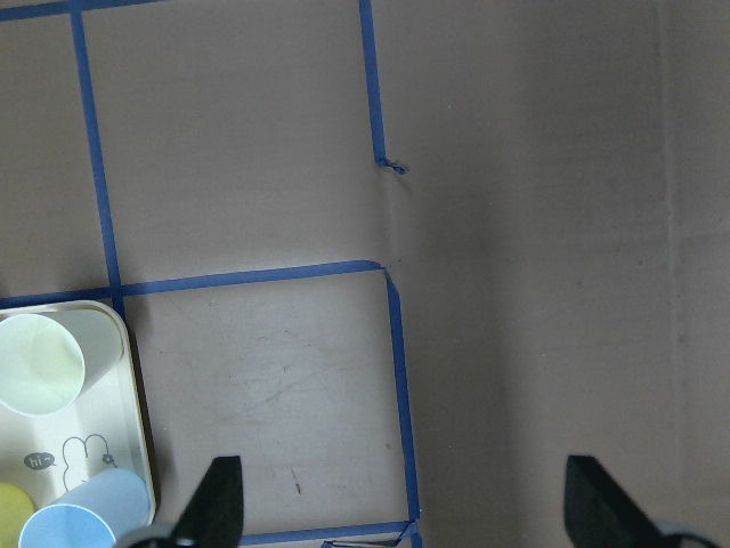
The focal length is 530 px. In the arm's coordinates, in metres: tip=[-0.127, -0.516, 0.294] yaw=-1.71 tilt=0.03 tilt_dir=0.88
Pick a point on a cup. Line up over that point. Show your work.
Cup: at (107, 507)
Going straight down, the gripper lands at: (390, 310)
Gap right in the image ≈ -0.227 m
Gap up in the image ≈ -0.148 m
Image right, in the arm's axes = (cos(yaw), sin(yaw)) = (cos(-1.71), sin(-1.71)) = (-0.139, -0.990)
Image up, in the arm's axes = (-sin(yaw), cos(yaw)) = (0.990, -0.139)
Move = gap right · image right + gap up · image up = -0.227 · (-0.139, -0.990) + (-0.148) · (0.990, -0.139) = (-0.115, 0.245) m
New position = tip + move = (-0.127, -0.516) + (-0.115, 0.245) = (-0.242, -0.271) m
Length of the move = √((-0.115)² + 0.245²) = 0.271 m
Lined up before the move (within 0.02 m)? 0.271 ≥ 0.02, so no
